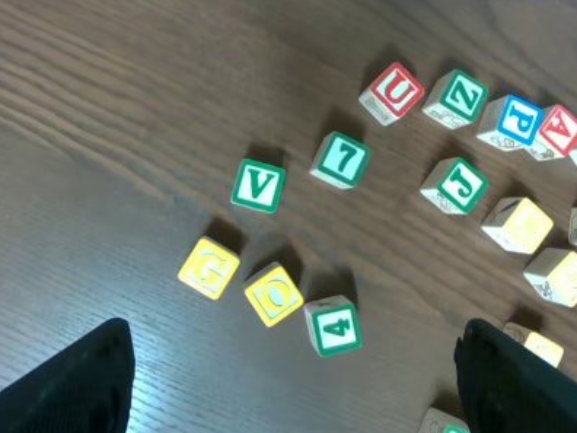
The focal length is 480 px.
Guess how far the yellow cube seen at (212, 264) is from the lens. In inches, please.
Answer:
about 12.0 inches
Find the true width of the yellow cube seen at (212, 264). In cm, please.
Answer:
about 2.9 centimetres
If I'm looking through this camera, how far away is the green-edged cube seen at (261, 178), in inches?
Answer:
about 12.3 inches
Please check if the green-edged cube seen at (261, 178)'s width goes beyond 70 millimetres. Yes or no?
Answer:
no
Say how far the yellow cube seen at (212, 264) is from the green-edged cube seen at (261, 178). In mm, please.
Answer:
about 64 millimetres
